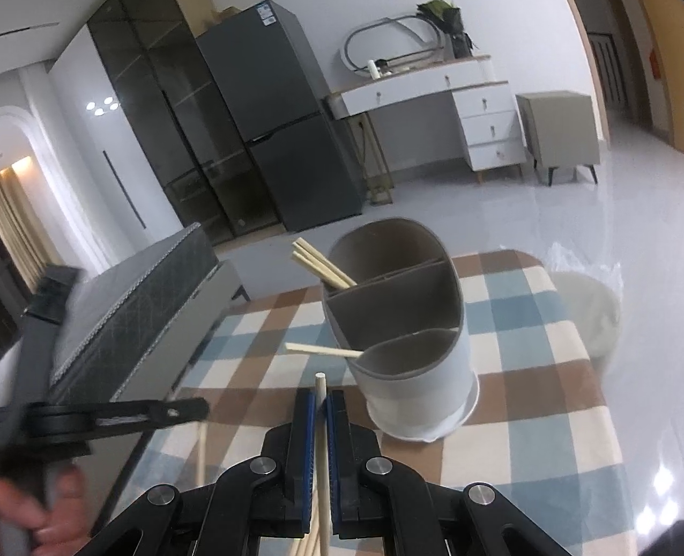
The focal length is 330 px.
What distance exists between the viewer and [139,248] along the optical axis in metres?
2.474

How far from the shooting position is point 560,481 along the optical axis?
0.619 ft

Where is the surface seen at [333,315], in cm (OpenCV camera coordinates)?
(-0.7, 3.1, 27.1)

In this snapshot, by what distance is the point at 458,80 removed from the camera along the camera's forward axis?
1.423 m

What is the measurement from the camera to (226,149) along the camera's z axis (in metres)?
1.895

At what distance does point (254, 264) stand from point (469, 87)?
1544 millimetres

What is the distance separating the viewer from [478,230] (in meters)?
1.307

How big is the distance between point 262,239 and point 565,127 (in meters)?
1.945

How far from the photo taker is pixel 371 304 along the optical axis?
274 mm

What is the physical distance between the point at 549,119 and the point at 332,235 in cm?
131.0

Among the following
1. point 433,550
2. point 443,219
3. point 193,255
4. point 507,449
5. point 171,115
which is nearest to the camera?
point 433,550

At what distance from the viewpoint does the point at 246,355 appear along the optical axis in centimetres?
50.1

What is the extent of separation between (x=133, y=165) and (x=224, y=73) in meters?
1.109

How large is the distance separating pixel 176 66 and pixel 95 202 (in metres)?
1.374

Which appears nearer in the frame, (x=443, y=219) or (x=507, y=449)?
(x=507, y=449)

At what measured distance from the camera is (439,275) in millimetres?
260

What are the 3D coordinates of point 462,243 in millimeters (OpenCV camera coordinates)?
(483, -146, 1269)

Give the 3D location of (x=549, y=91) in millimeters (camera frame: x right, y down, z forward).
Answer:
(1233, -1139, 1452)

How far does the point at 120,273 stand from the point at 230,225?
1120 millimetres

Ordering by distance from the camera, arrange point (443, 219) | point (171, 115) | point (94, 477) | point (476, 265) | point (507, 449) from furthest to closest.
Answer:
point (171, 115)
point (443, 219)
point (94, 477)
point (476, 265)
point (507, 449)

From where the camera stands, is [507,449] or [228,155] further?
[228,155]

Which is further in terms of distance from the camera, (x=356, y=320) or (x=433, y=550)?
(x=356, y=320)

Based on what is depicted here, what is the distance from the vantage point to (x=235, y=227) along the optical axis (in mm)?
2208
